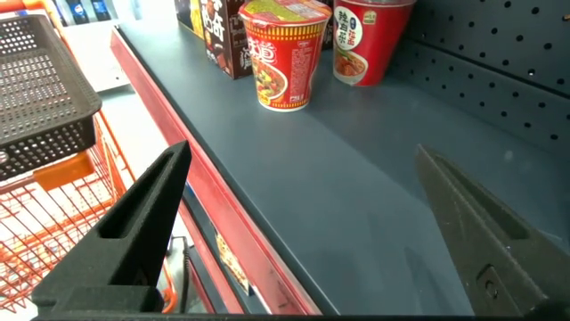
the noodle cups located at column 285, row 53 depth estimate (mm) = 282
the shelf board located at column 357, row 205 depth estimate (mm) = 232
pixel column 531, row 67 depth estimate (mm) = 290
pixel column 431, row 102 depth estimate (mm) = 350
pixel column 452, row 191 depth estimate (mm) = 93
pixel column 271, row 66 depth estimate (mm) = 293
